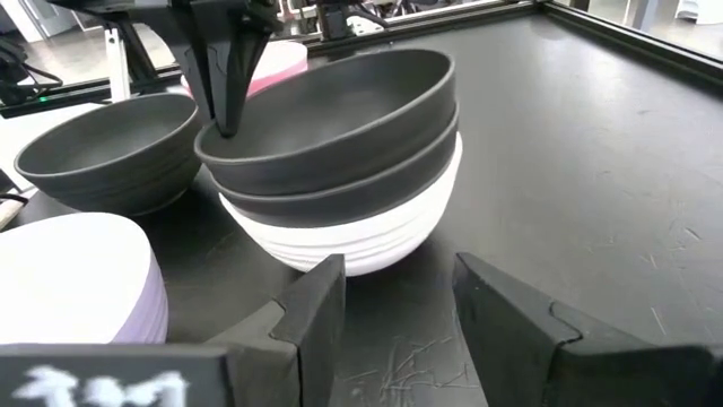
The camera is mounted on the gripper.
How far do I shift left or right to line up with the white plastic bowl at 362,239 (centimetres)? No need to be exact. Roughly 1 centimetre to the left.
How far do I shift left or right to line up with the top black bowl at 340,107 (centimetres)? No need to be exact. Roughly 3 centimetres to the left.
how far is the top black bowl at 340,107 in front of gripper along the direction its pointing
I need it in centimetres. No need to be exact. The top black bowl at 340,107 is 20 centimetres ahead.
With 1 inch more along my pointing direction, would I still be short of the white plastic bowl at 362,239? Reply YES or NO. YES.
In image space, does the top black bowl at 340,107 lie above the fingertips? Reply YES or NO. YES.
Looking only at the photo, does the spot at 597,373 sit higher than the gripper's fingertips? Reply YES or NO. NO.
